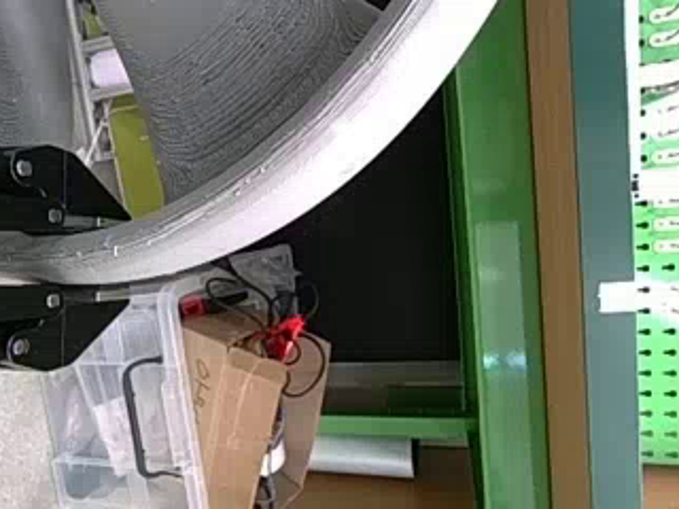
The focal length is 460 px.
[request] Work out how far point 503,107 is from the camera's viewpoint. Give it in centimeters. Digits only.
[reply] 42.1
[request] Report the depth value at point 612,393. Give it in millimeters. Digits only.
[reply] 303
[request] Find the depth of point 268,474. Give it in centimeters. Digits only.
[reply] 79.3
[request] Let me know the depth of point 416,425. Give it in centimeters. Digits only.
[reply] 110.6
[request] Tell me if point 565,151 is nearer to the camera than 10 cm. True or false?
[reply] false
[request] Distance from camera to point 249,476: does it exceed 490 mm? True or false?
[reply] true
